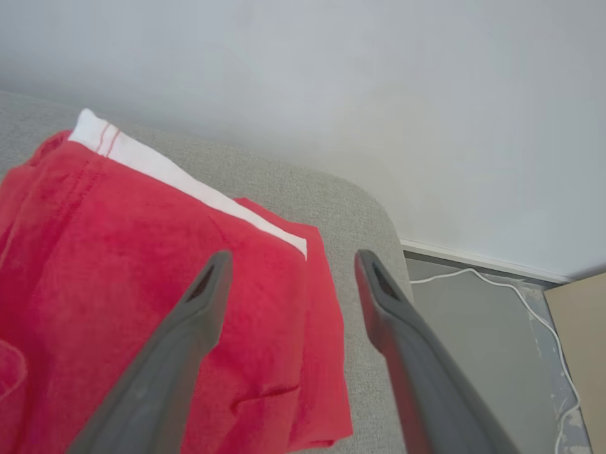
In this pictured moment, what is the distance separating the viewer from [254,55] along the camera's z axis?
33.0cm

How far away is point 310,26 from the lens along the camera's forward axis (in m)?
0.302

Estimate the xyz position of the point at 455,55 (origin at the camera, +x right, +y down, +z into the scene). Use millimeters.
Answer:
(163, -183, 326)

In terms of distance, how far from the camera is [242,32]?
307 millimetres

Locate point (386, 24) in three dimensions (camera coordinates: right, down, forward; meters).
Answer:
(0.082, -0.199, 0.300)

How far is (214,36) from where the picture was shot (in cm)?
31.1

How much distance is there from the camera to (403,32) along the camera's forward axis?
305mm

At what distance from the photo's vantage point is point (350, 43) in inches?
12.45

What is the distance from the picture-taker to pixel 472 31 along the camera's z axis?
30.4cm

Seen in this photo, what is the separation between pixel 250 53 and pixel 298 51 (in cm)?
5.1

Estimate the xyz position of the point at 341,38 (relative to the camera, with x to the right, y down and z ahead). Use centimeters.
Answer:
(3.9, -19.2, 31.3)

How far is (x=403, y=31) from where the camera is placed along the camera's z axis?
0.304 metres

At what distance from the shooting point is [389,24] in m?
0.300
